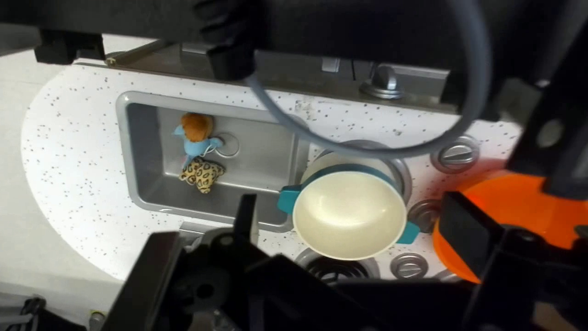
The orange bowl at (521, 198) appears at a camera distance of 41.1 centimeters.
The camera is separated from the blue toy at (195, 145) by 49.0 centimeters.
Out of the spotted toy at (202, 174) and the spot at pixel (352, 186), closest to the camera is the spot at pixel (352, 186).
The cream pot at (344, 220) has a depth from the camera of 44.6 centimeters.
